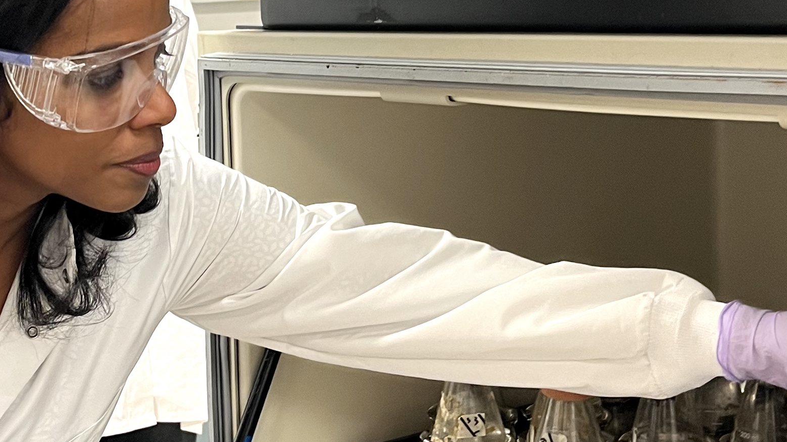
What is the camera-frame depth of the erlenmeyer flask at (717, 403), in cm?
147.2
